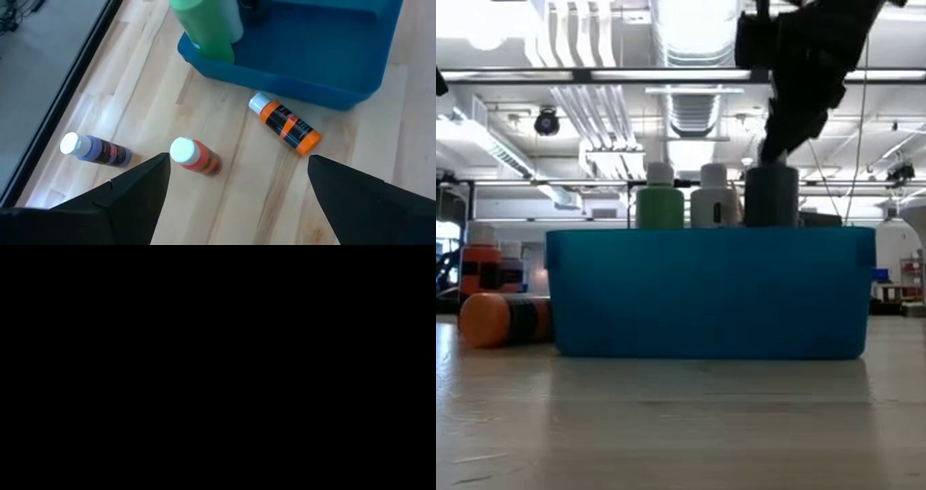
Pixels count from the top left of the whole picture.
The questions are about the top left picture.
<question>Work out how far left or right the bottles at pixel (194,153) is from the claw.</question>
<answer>left 0.036 m</answer>
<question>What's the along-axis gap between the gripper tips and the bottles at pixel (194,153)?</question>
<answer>0.102 m</answer>
